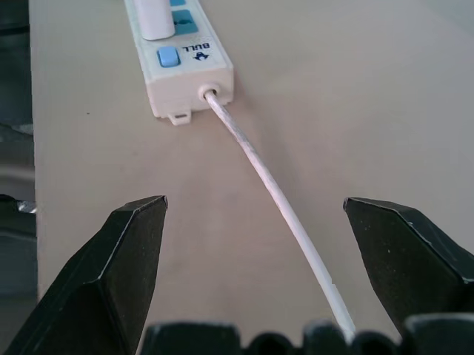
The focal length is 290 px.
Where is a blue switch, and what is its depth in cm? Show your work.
Location: (168, 56)
Opposite edges: (159, 59), (177, 54)
Size in pixels = √((177 - 159)² + (59 - 54)²) = 19 px
Physical size ≈ 1.2 cm
Distance = focal length · physical size / size in pixels = 290 · 1.2 / 19 = 18.3 cm
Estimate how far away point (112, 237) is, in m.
0.066
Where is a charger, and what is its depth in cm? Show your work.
Location: (156, 18)
Opposite edges: (138, 21), (171, 14)
Size in pixels = √((171 - 138)² + (21 - 14)²) = 34 px
Physical size ≈ 2.2 cm
Distance = focal length · physical size / size in pixels = 290 · 2.2 / 34 = 18.8 cm
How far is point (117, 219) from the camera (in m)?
0.072
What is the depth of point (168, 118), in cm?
21.1
